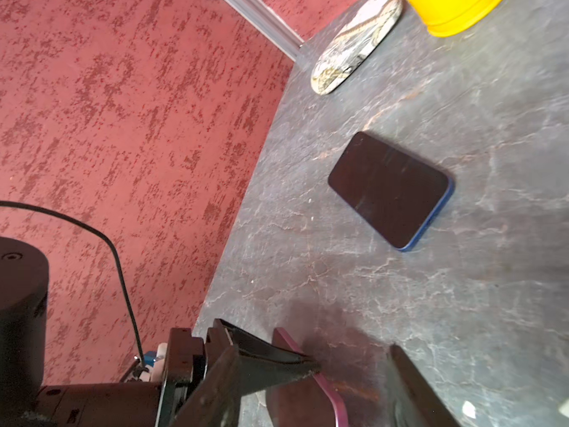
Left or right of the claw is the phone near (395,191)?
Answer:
In this image, the phone near (395,191) sits on the gripper's right.
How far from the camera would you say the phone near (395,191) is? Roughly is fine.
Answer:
Relative to the camera, the phone near (395,191) sits at a depth of 258 mm.
